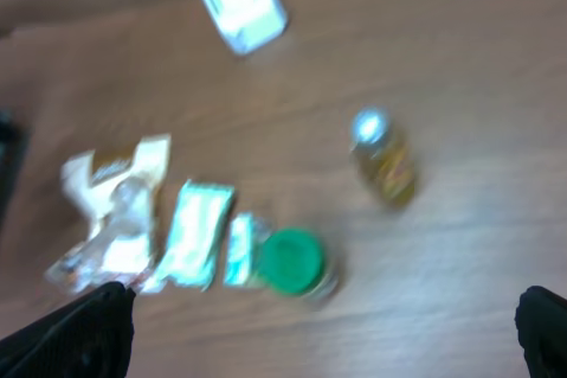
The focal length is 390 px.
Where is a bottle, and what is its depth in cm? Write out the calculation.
Location: (379, 151)
Edge pixels: (359, 166), (408, 148)
Span in pixels = √((408 − 359)² + (166 − 148)²) = 52 px
Real span ≈ 4.9 cm
Depth = focal length × real span ÷ span in pixels = 390 × 4.9 ÷ 52 = 36.8 cm
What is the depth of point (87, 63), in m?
0.73
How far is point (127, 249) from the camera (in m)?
0.50
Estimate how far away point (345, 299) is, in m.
0.43
